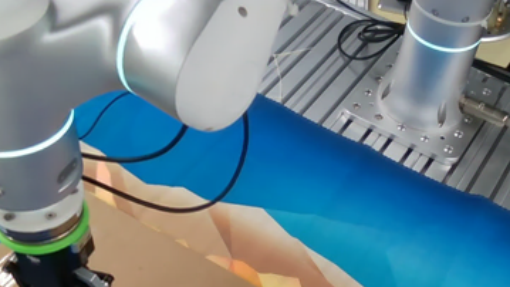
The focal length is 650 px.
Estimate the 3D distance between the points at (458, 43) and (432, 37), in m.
0.04
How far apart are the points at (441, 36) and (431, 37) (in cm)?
1.7
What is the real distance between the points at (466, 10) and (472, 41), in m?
0.07
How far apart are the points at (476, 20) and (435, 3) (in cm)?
7.0
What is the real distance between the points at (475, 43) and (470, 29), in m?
0.04
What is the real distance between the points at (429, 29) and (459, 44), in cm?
5.3
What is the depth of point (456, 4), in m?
0.95
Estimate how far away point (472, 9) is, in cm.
96.0
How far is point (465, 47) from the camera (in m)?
1.02
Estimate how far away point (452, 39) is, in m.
1.00
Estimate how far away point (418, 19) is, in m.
1.01
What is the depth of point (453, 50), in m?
1.02
